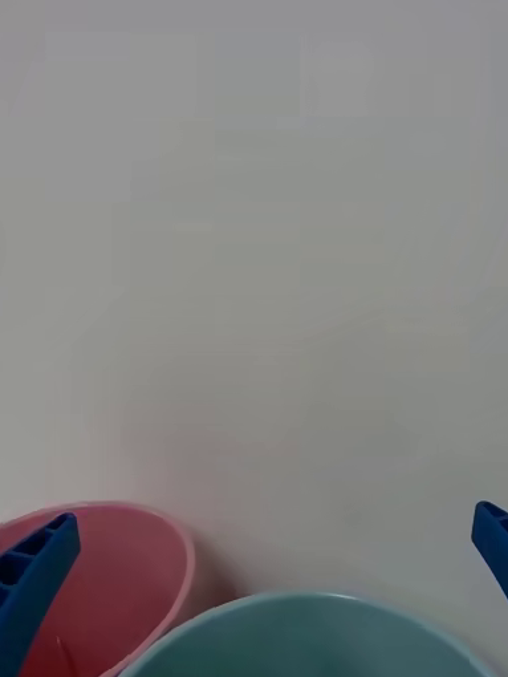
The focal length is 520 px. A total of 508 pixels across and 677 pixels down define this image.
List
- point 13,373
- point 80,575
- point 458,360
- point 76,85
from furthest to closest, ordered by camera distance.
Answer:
1. point 13,373
2. point 80,575
3. point 76,85
4. point 458,360

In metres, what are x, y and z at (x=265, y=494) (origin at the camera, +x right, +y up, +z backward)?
(0.007, -0.087, -0.287)

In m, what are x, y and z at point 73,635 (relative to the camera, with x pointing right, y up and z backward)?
(-0.128, -0.211, -0.358)

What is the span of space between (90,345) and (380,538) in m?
0.22

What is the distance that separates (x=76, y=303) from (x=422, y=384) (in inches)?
9.25

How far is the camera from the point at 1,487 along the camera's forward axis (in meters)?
0.49

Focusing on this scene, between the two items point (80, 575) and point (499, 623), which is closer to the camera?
point (499, 623)

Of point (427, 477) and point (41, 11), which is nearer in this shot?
point (427, 477)

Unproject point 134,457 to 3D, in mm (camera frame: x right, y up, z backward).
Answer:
(-82, -82, -356)

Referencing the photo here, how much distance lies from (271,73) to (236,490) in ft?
0.70

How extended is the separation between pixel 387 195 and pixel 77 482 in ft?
1.08

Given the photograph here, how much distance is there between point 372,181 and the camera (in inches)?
8.13

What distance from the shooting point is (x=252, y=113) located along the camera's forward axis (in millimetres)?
232

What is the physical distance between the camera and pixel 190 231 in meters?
0.27

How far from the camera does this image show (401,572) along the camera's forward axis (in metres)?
0.24

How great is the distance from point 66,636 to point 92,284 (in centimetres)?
24.8

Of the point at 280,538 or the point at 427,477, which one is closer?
the point at 427,477

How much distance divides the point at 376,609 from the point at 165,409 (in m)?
0.17

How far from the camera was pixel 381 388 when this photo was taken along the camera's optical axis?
22.6 cm

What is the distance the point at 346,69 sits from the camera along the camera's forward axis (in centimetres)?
20.2

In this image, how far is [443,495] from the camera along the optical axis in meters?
0.22

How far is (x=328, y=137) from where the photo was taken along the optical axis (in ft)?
0.70

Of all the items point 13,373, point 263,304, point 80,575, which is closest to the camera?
point 263,304
